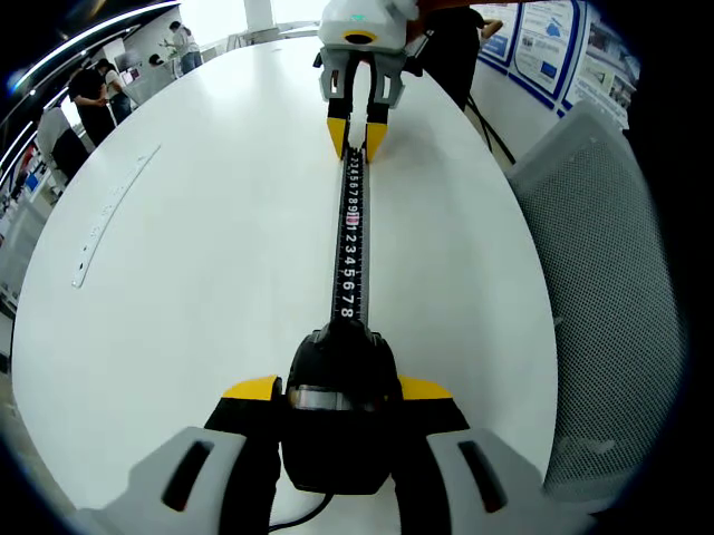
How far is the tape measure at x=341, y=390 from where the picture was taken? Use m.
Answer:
Roughly 0.069 meters
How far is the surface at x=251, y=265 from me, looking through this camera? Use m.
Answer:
Roughly 0.179 meters
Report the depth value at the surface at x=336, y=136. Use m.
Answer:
Roughly 0.217 meters
